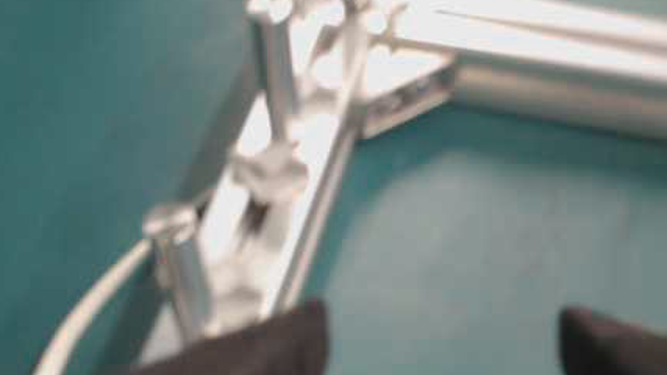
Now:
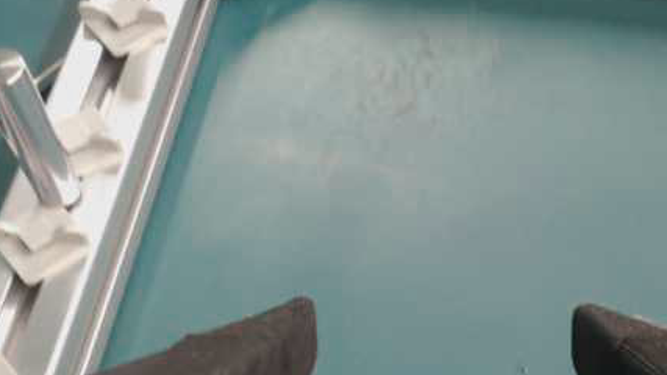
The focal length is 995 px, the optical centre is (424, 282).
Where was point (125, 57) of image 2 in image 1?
[267, 206]
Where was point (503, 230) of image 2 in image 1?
out of view
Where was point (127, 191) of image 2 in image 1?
hidden
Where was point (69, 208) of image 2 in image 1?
hidden
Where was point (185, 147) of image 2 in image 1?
[315, 293]
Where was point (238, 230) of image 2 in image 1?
out of view
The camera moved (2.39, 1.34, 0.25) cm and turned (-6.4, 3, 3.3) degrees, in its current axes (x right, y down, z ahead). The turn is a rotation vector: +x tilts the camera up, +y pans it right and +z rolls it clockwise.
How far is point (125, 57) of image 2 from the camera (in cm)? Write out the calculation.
In image 1: (267, 206)
Lens distortion: small
Corrected for the turn = (267, 206) rotated by (6.4, -3, -3.3) degrees = (203, 102)
Parallax in x = 203 - 125 = 78 px
Pixels from centre = 203 - 424 = -221 px
Depth = (focal length * move right - pixels from centre * move ahead) / parallax = (995 * 2.39 - (-221) * 0.25) / 78 = (2378.05 - (-55.25)) / 78 = 2433.3 / 78 = 31.2 cm
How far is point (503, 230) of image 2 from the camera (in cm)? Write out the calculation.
In image 1: out of view, so can't triangulate
Depth ≈ 31.5 cm
